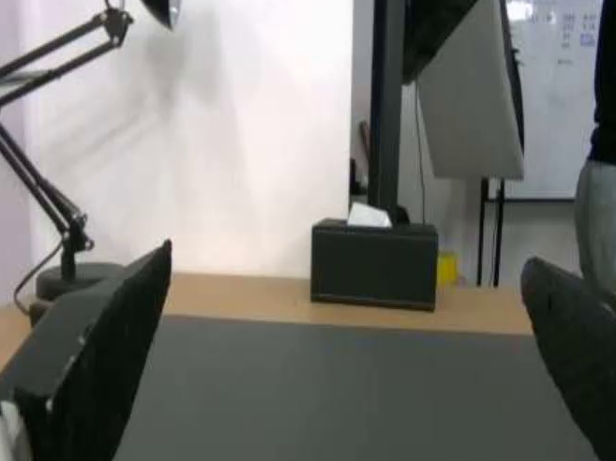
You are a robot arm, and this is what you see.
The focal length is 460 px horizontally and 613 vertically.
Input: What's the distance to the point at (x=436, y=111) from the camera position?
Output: Roughly 2043 millimeters.
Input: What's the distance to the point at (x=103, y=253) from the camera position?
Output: Roughly 953 millimeters.
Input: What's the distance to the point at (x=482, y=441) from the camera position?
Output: Roughly 372 millimeters.
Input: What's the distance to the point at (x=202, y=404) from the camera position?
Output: Roughly 420 millimeters.
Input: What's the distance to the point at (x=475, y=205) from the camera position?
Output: Roughly 2857 millimeters.
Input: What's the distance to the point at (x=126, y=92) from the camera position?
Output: Roughly 929 millimeters.
